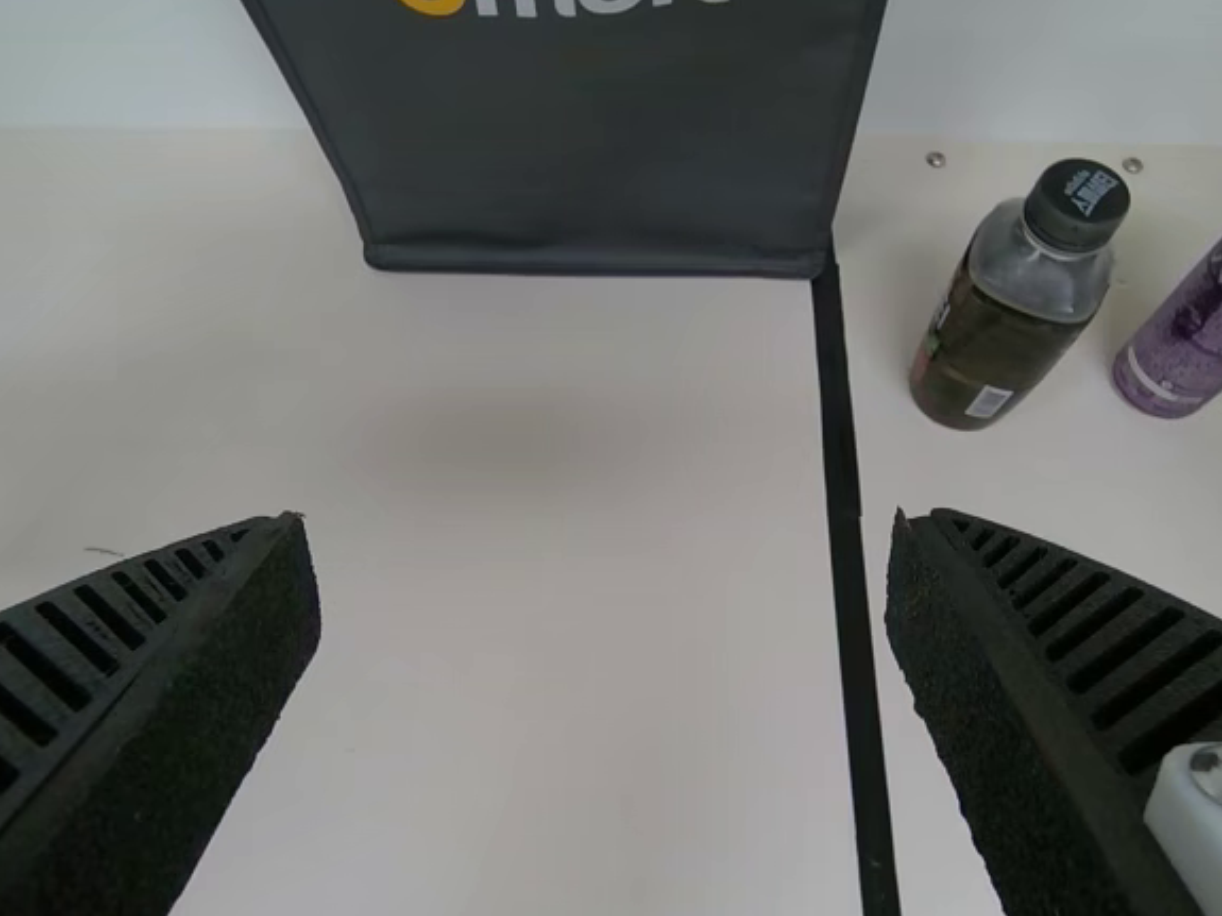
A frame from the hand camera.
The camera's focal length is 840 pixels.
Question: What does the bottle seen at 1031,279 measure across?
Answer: 6.4cm

